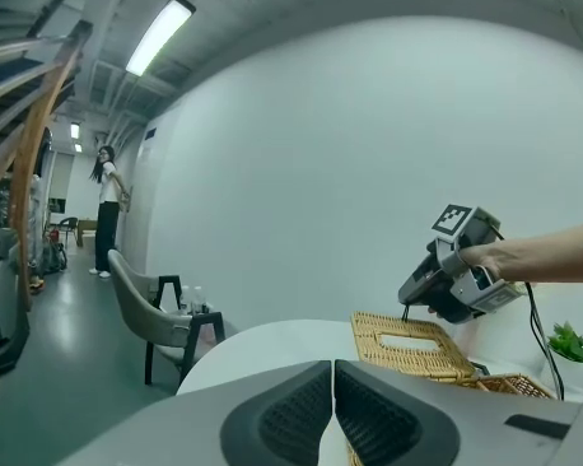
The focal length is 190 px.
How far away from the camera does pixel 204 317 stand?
67.3 centimetres

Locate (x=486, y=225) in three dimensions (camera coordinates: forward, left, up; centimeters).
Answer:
(18.6, -26.5, 2.3)

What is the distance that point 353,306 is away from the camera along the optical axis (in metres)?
0.61

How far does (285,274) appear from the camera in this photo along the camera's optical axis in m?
0.80

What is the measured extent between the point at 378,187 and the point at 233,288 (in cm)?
84.1

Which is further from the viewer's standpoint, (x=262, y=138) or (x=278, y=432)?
(x=262, y=138)

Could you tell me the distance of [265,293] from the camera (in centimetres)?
85.9

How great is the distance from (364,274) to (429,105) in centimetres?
67.2

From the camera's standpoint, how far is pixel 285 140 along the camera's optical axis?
2.964 ft

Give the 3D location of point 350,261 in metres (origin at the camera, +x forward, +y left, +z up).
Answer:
(0.642, -0.204, -0.097)

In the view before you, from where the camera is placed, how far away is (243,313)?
3.074 ft

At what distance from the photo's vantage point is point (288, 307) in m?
0.78

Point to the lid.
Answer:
[409,345]

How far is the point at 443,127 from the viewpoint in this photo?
509 millimetres

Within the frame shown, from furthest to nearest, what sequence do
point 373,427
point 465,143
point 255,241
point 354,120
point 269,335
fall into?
point 255,241, point 354,120, point 465,143, point 269,335, point 373,427

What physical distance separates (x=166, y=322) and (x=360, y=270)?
2.269 ft

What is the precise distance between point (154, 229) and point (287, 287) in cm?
173.4

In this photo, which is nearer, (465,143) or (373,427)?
(373,427)
